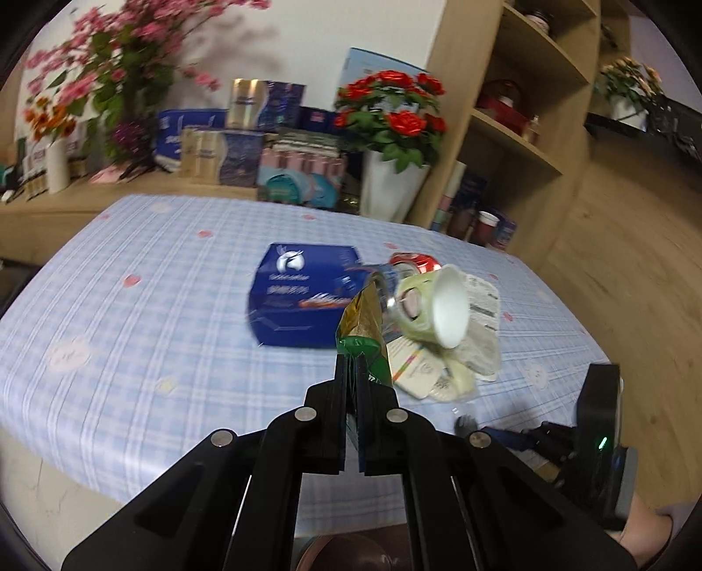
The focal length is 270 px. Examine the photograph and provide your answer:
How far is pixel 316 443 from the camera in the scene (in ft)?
0.230

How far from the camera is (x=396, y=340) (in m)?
0.283

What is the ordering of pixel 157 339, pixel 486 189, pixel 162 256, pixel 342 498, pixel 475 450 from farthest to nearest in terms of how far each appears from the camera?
pixel 486 189 > pixel 162 256 > pixel 157 339 > pixel 342 498 > pixel 475 450

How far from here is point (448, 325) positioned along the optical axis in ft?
0.909

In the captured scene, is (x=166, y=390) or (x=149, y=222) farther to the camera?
(x=149, y=222)

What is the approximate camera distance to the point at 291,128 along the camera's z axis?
0.659 metres

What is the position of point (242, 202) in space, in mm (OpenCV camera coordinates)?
(-236, -199, 544)

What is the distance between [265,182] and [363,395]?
0.593 m

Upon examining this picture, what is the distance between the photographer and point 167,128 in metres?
0.618

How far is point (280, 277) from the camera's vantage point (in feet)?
1.073

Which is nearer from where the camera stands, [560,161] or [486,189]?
[560,161]

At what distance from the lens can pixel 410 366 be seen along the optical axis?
0.260 metres

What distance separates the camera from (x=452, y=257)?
1.932 feet

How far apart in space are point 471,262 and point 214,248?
21.72 inches

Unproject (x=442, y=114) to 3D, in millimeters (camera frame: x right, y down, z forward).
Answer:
(255, -486, 595)

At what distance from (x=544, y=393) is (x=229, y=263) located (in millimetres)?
501

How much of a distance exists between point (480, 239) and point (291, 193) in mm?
585
